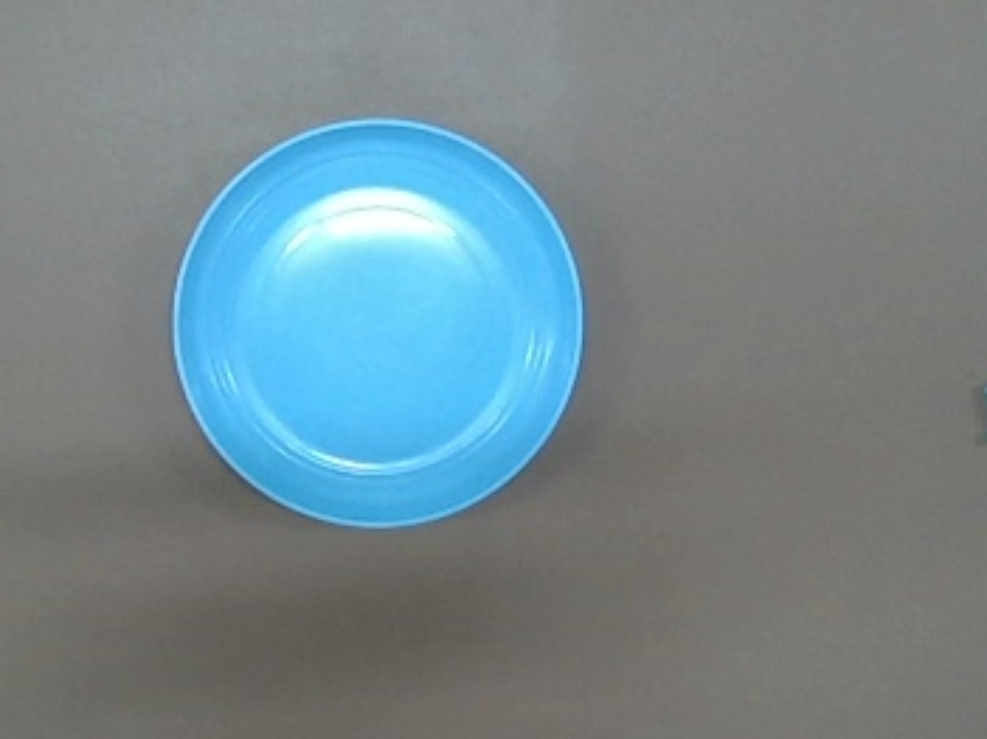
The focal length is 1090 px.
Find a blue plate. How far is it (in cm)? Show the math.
Position in the image: (375, 302)
Edge pixels: (175, 324), (580, 324)
Size in the image = 580 - 175 = 405 px
True size: about 19.6 cm
Distance = focal length * true size / size in the image = 1090 * 19.6 / 405 = 52.8 cm
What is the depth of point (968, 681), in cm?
58.9
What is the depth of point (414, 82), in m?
0.53
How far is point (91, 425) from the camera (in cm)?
55.3
